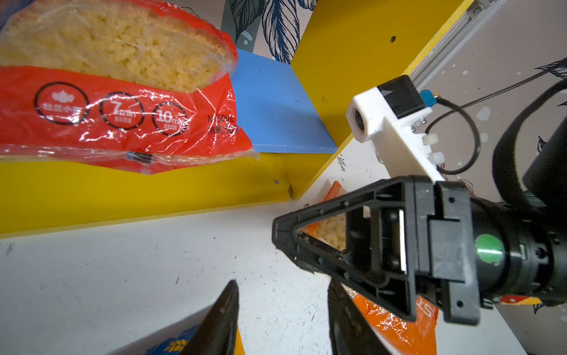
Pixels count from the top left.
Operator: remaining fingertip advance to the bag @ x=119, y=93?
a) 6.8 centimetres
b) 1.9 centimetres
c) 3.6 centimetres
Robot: a) 6.8 centimetres
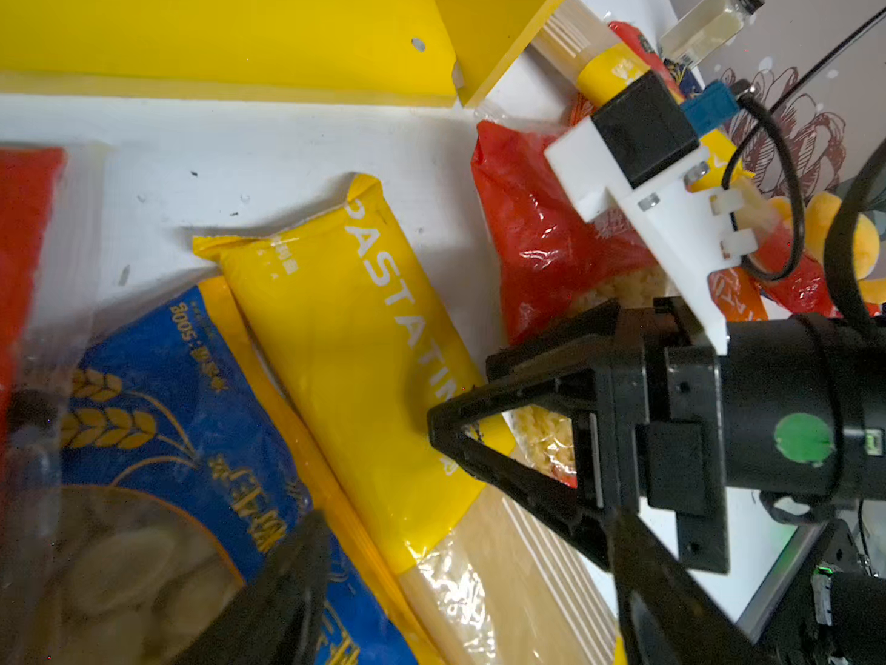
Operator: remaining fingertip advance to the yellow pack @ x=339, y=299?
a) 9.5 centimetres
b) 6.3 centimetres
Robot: a) 9.5 centimetres
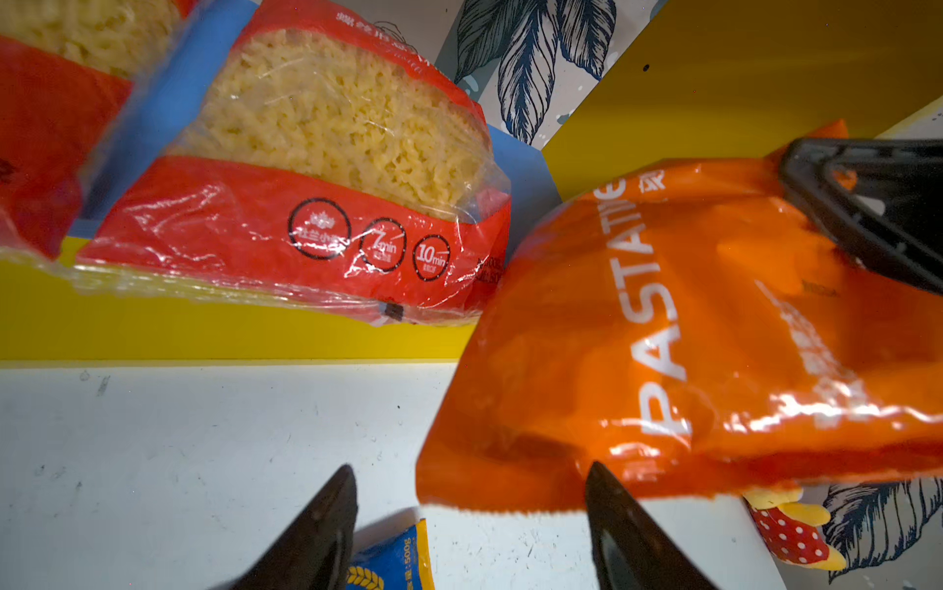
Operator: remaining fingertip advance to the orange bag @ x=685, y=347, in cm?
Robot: 2.5 centimetres.
